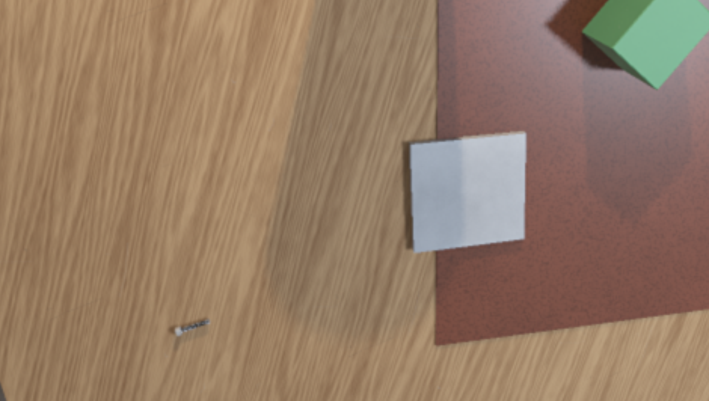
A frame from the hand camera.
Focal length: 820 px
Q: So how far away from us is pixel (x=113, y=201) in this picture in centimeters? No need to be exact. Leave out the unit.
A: 50
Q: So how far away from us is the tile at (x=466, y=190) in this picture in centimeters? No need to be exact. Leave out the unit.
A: 52
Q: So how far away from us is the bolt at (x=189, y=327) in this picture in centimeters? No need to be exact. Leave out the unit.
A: 53
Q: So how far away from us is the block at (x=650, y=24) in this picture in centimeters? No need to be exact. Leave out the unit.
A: 45
